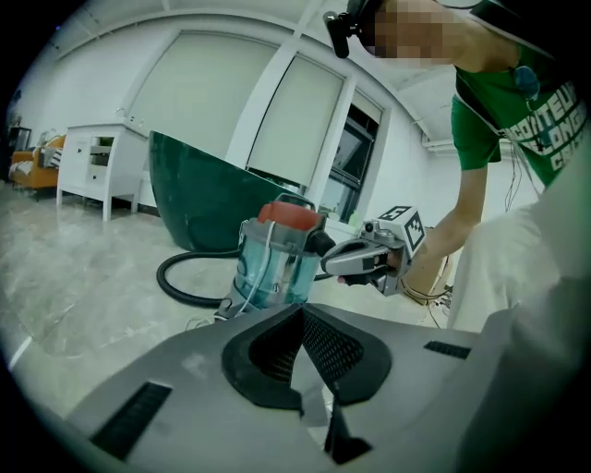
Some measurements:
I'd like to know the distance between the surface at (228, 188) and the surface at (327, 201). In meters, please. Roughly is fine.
Around 1.6 metres, point to point.

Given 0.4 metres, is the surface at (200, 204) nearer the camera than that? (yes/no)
No

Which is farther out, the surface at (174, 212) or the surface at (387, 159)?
The surface at (387, 159) is farther.

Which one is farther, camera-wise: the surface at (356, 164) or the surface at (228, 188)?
The surface at (356, 164).

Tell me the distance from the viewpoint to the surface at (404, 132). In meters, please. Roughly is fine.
Approximately 1.7 metres.

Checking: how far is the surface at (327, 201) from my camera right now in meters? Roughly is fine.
Estimated at 2.1 metres.

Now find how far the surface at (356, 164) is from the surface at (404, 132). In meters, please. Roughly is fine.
They're about 1.2 metres apart.

